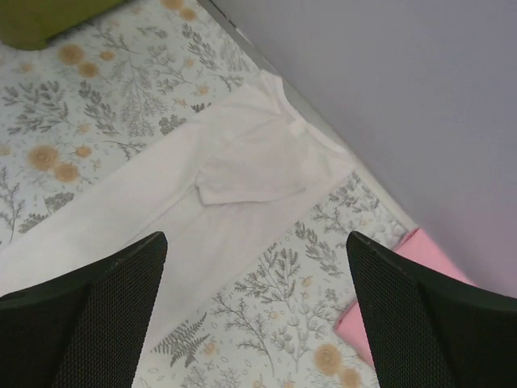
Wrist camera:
Camera distance of the white cloth at <218, 153>? Round it. Say it as you would aloud.
=> Fifty centimetres.
how far is the white cloth at <218, 153> off the gripper centerline, left or right? Round it. Say it as you would aloud.
=> Left: six centimetres.
